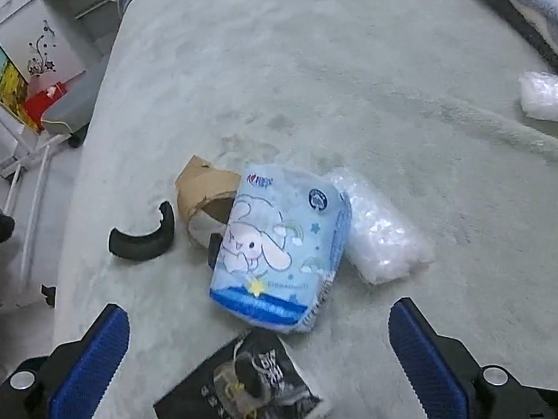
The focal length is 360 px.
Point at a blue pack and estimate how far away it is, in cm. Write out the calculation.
Location: (283, 243)
Edges: (258, 325), (305, 172)
Span in the image = sqrt((305 - 258)**2 + (325 - 172)**2) = 160 px
Actual span ~ 7.7 cm
Distance = focal length * actual span / span in the image = 360 * 7.7 / 160 = 17.3 cm
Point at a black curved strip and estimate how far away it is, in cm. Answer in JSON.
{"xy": [142, 240], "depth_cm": 23.6}
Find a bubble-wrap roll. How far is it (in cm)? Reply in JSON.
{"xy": [385, 243], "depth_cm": 16.4}
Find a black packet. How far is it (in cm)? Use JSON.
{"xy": [239, 407], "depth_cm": 14.0}
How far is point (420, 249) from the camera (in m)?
0.17
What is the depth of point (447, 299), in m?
0.16
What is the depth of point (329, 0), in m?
0.39
